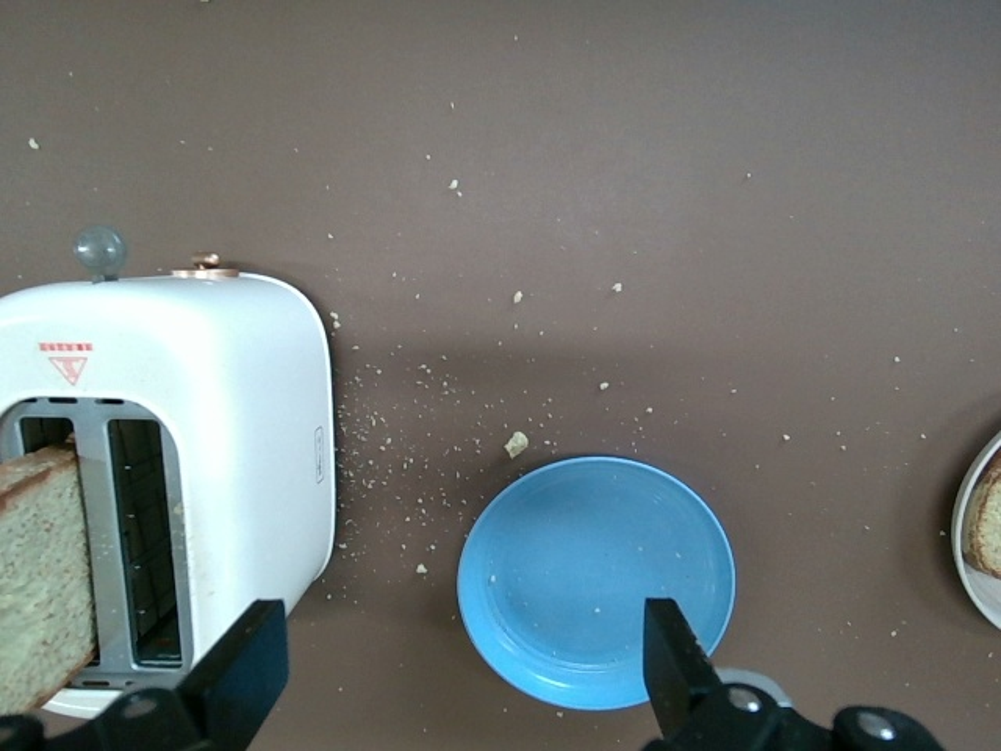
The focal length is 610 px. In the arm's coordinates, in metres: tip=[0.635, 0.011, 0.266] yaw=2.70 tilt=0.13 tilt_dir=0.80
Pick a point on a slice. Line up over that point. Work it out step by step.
Slice: at (47, 601)
Going straight down, the gripper lands at: (506, 390)
Offset right in the image ≈ -0.200 m
Offset up in the image ≈ -0.054 m
Image right, in the arm's axes = (cos(yaw), sin(yaw)) = (cos(2.70), sin(2.70)) = (-0.904, 0.427)
Image up, in the arm's axes = (-sin(yaw), cos(yaw)) = (-0.427, -0.904)
Move = offset right · image right + offset up · image up = -0.200 · (-0.904, 0.427) + (-0.054) · (-0.427, -0.904) = (0.204, -0.037) m
Goal = tip + move = (0.635, 0.011) + (0.204, -0.037) = (0.839, -0.026) m
Length of the move = √(0.204² + (-0.037)²) = 0.207 m
Lined up to begin with (within 0.02 m)? 0.207 ≥ 0.02, so no
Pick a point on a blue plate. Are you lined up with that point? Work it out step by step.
Blue plate: at (591, 535)
Going straight down, the gripper lands at: (506, 390)
Offset right in the image ≈ 0.060 m
Offset up in the image ≈ -0.108 m
Image right, in the arm's axes = (cos(yaw), sin(yaw)) = (cos(2.70), sin(2.70)) = (-0.904, 0.427)
Image up, in the arm's axes = (-sin(yaw), cos(yaw)) = (-0.427, -0.904)
Move = offset right · image right + offset up · image up = 0.060 · (-0.904, 0.427) + (-0.108) · (-0.427, -0.904) = (-0.008, 0.123) m
Goal = tip + move = (0.635, 0.011) + (-0.008, 0.123) = (0.627, 0.134) m
Length of the move = √((-0.008)² + 0.123²) = 0.123 m
Lined up (within 0.02 m)? 0.123 ≥ 0.02, so no
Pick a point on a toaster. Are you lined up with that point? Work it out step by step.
Toaster: at (182, 379)
Going straight down, the gripper lands at: (506, 390)
Offset right in the image ≈ -0.139 m
Offset up in the image ≈ 0.043 m
Image right, in the arm's axes = (cos(yaw), sin(yaw)) = (cos(2.70), sin(2.70)) = (-0.904, 0.427)
Image up, in the arm's axes = (-sin(yaw), cos(yaw)) = (-0.427, -0.904)
Move = offset right · image right + offset up · image up = -0.139 · (-0.904, 0.427) + 0.043 · (-0.427, -0.904) = (0.107, -0.098) m
Goal = tip + move = (0.635, 0.011) + (0.107, -0.098) = (0.742, -0.087) m
Length of the move = √(0.107² + (-0.098)²) = 0.145 m
Lined up (within 0.02 m)? 0.145 ≥ 0.02, so no
